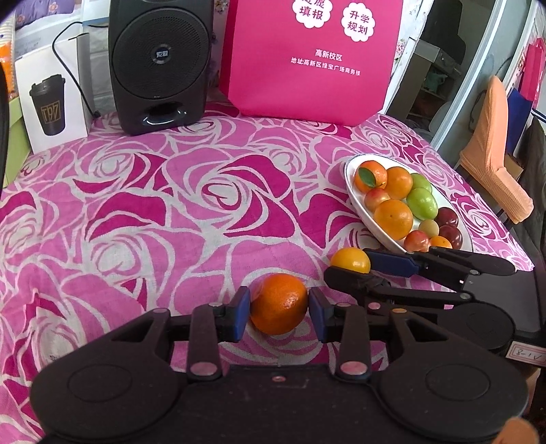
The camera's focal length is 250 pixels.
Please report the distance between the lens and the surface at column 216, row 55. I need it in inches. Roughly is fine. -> 13 in
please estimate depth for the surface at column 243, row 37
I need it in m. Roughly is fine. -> 0.24 m
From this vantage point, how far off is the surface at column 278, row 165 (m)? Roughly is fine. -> 0.29 m
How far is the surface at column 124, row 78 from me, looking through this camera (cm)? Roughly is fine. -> 21 cm
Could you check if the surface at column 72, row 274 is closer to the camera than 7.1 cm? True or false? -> false
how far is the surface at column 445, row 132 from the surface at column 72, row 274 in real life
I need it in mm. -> 1202 mm
